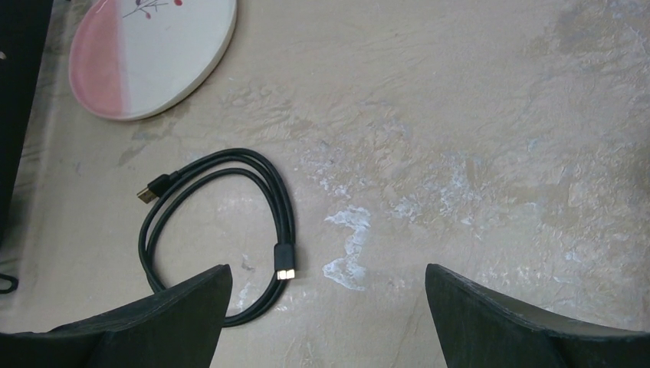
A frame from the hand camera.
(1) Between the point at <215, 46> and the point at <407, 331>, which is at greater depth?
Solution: The point at <215, 46>.
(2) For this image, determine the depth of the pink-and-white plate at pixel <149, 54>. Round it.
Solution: 14 inches.
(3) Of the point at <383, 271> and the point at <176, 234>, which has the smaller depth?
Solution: The point at <383, 271>.
